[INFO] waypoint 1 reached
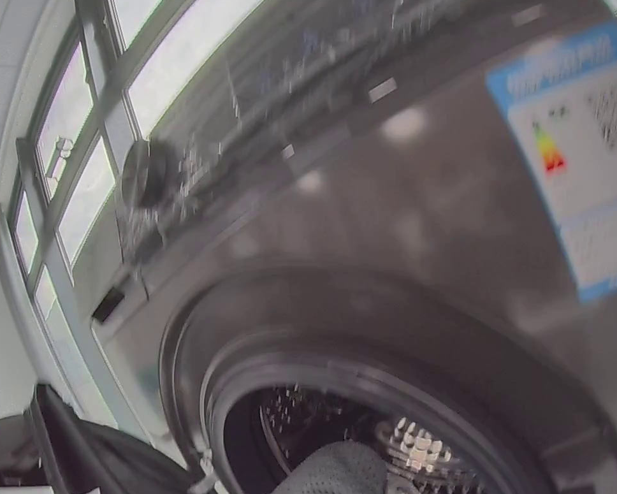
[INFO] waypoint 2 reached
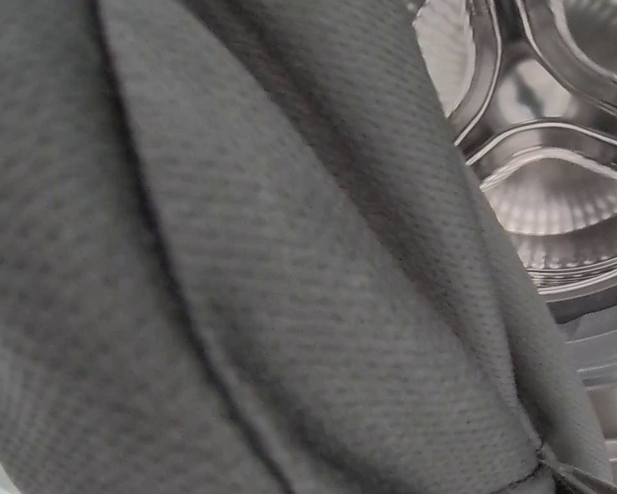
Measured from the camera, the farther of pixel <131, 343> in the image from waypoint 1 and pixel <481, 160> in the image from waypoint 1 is pixel <131, 343> in the image from waypoint 1.
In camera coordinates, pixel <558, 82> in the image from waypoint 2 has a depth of two hundred eighty-seven millimetres.
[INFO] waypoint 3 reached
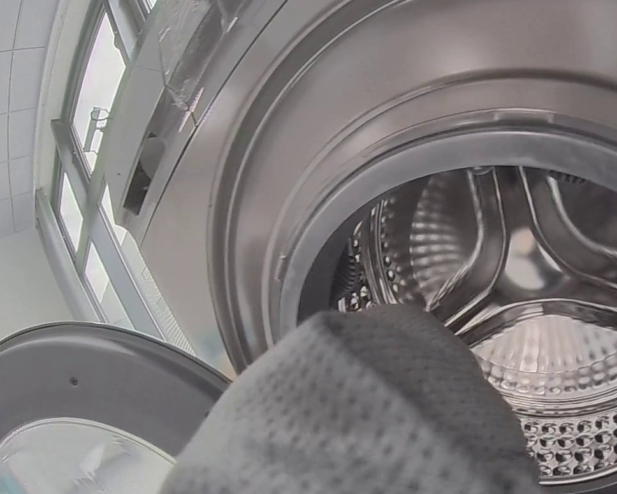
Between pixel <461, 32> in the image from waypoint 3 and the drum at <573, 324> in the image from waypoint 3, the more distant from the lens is the drum at <573, 324> in the image from waypoint 3.
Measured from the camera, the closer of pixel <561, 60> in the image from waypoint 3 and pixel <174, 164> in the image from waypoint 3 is pixel <561, 60> in the image from waypoint 3.
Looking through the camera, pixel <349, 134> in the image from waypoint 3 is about one hundred sixty-nine millimetres away.
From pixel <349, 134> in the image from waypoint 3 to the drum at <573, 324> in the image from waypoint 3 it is four hundred five millimetres.
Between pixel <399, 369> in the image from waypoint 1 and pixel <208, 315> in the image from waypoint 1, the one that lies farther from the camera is pixel <208, 315> in the image from waypoint 1.
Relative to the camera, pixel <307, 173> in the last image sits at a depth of one hundred ninety-six millimetres.
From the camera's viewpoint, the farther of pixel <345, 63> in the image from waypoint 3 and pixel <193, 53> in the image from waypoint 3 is pixel <193, 53> in the image from waypoint 3.
